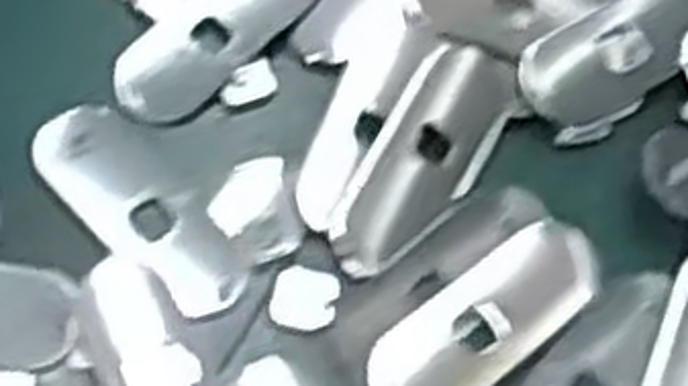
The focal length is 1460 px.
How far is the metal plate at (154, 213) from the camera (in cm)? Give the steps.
Opposite edges: (56, 117), (233, 305)
Actual size ≈ 4.9 cm
Size in the image = √((233 − 56)² + (305 − 117)²) = 258 px
Depth = focal length × actual size / size in the image = 1460 × 4.9 / 258 = 27.7 cm
